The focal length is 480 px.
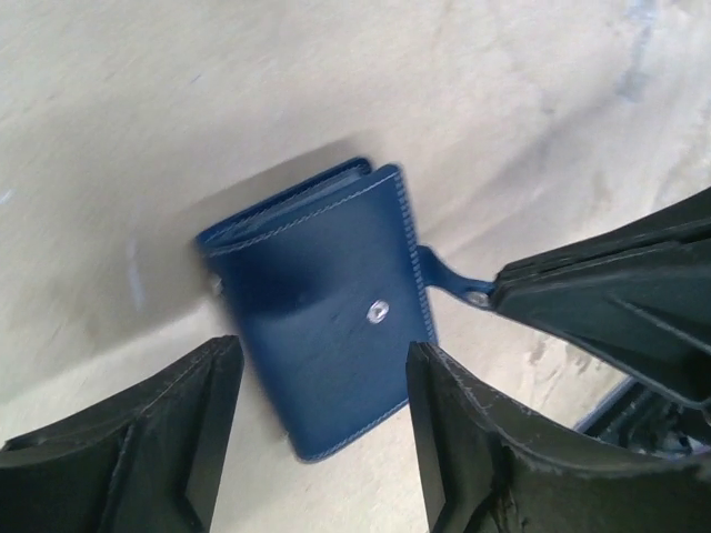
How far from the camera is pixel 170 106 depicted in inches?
5.55

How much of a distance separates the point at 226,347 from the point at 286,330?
38mm

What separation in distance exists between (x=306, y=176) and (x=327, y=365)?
0.071m

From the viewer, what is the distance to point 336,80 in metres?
0.169

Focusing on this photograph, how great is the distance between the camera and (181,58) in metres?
0.139

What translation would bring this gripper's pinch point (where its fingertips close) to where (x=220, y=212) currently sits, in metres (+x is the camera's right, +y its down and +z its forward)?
(-0.035, -0.044, 0.011)

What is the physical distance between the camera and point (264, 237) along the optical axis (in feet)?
0.502

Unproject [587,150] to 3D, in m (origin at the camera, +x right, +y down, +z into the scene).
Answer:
(0.131, -0.066, 0.271)

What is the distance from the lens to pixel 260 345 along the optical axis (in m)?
0.166

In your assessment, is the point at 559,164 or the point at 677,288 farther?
the point at 559,164

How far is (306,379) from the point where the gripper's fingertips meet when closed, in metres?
0.035

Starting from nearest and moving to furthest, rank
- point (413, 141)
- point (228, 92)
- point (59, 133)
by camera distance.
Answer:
point (59, 133) → point (228, 92) → point (413, 141)

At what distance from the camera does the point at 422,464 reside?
125 millimetres

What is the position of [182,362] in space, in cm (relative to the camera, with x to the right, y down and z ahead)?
(-4.2, 2.3, 11.5)

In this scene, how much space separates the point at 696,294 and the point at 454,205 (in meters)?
0.101

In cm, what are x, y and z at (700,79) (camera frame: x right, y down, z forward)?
(23.3, -12.6, 32.3)

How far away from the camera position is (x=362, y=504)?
25.1 centimetres

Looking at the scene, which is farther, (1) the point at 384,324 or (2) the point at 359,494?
(2) the point at 359,494

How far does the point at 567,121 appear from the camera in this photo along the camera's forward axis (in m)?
0.253

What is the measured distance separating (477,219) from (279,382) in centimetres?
12.5

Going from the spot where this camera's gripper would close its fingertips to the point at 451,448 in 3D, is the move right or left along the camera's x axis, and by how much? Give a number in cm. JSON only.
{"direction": "right", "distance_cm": 2.9}

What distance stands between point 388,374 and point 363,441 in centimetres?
5.7

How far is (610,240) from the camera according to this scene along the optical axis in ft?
0.532

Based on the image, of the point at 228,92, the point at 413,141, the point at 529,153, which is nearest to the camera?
the point at 228,92

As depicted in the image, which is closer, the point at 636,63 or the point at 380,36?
the point at 380,36

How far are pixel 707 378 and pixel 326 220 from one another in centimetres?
14.3

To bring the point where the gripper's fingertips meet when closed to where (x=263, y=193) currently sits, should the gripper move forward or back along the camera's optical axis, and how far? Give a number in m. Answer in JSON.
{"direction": "forward", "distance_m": 0.018}
